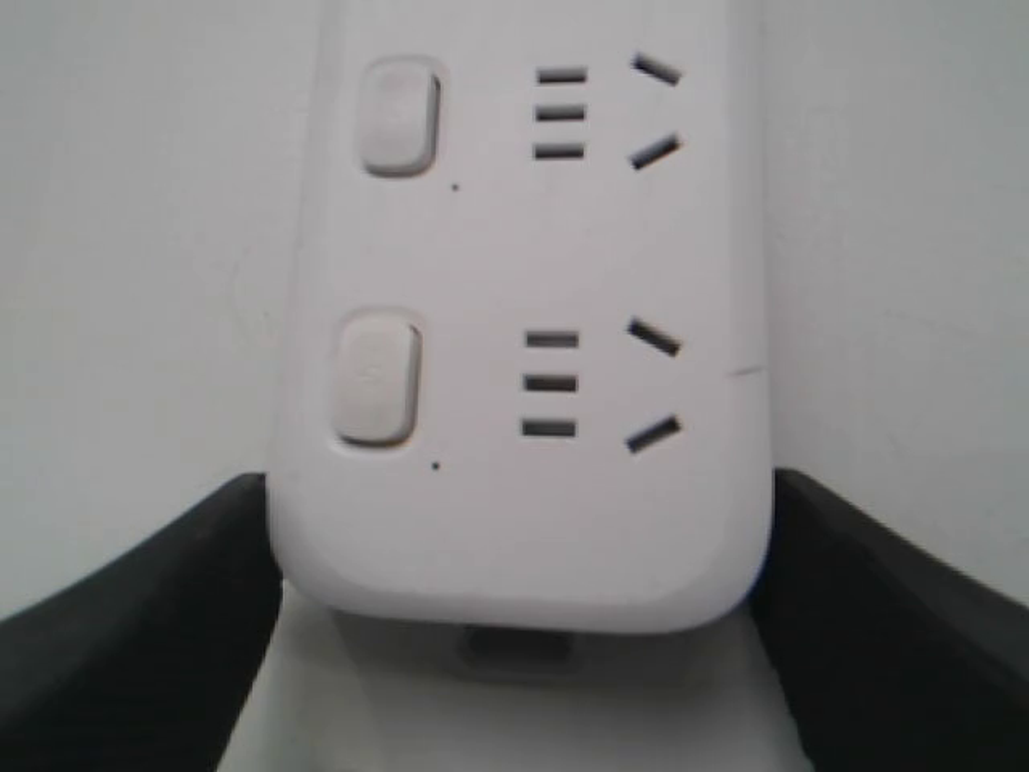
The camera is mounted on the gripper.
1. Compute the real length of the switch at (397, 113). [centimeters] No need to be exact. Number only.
2
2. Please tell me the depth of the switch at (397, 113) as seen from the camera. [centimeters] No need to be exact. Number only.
12
